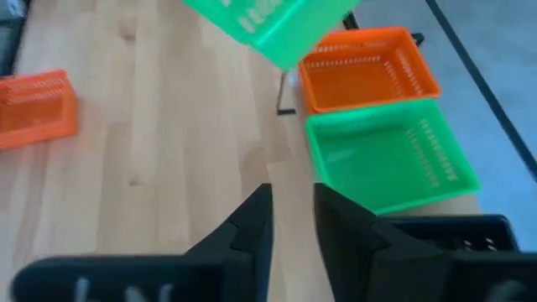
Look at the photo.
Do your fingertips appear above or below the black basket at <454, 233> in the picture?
above

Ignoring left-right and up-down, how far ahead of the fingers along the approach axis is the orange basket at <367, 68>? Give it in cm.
about 30.4 centimeters

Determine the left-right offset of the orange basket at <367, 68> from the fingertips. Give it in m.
0.130 meters right

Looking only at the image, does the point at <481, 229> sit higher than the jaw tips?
no

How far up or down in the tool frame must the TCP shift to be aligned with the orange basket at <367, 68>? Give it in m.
0.029 meters up

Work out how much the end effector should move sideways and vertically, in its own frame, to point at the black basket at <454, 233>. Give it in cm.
17.7 centimeters right, 11.8 centimeters down

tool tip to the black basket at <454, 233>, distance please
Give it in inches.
about 9.8 inches

